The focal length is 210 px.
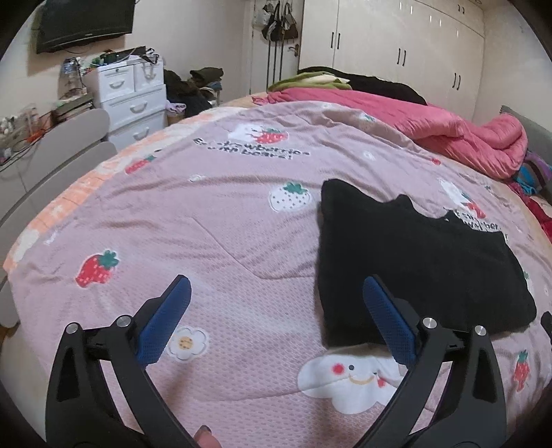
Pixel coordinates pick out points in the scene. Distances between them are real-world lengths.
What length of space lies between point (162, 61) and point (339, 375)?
1727 millimetres

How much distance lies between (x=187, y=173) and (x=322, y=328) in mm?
312

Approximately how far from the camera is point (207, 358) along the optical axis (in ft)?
0.445

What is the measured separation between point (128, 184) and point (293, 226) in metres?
0.291

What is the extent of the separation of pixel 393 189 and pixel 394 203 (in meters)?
0.074

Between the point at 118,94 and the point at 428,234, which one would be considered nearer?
the point at 428,234

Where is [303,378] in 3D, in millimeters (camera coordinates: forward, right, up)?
(130, 21, -122)

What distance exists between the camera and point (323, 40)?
5.810 ft

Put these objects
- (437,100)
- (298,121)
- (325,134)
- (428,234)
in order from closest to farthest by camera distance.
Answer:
(428,234) → (325,134) → (298,121) → (437,100)

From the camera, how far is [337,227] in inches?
9.65

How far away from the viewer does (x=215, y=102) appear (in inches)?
68.73

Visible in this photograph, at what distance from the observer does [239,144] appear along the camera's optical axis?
455 mm

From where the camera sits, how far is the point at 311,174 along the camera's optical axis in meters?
0.371

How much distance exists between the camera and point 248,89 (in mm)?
2894

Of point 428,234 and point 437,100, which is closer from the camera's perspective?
point 428,234

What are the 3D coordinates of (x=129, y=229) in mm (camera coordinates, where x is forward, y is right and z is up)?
(239, -197, -13)

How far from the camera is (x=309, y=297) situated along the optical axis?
194 millimetres

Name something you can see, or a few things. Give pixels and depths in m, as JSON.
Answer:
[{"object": "black garment", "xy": [414, 261], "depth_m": 0.215}]
